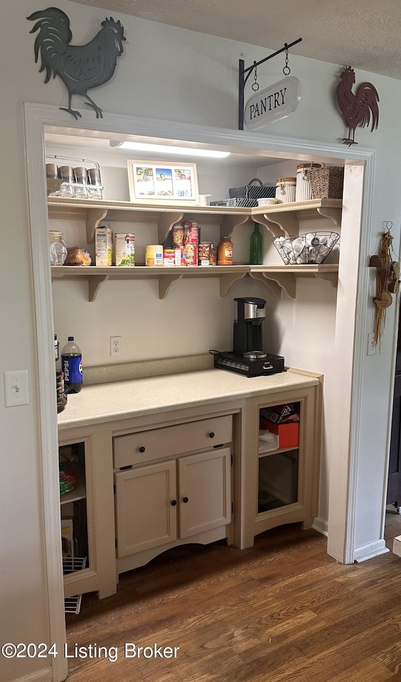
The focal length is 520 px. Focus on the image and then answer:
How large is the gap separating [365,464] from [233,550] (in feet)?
2.78

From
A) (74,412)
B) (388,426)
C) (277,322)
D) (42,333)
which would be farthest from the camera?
(277,322)

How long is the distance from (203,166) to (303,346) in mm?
1224

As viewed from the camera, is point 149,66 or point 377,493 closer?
point 149,66

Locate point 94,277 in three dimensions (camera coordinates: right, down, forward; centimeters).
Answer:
(-55, -33, 268)

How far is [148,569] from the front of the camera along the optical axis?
8.63 feet

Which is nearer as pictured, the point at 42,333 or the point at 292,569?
the point at 42,333

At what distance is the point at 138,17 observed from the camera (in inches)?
69.9

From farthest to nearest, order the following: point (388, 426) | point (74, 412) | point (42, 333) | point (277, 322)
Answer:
1. point (277, 322)
2. point (388, 426)
3. point (74, 412)
4. point (42, 333)

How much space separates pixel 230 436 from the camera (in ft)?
8.93

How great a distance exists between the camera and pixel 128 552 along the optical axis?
2459mm

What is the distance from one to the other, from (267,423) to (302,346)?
1.68 ft

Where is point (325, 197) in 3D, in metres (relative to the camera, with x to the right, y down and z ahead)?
(0.63, -0.72, 2.60)

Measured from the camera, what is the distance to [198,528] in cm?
267

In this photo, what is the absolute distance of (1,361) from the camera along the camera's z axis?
1.71m

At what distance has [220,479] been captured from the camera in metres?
2.72

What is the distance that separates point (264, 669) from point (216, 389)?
4.12 ft

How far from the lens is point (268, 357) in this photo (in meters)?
3.10

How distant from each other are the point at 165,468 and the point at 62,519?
53 cm

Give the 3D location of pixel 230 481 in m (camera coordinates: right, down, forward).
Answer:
(0.16, 0.75, 2.77)

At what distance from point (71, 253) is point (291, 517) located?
1893 mm

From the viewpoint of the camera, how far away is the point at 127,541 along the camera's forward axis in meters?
2.45
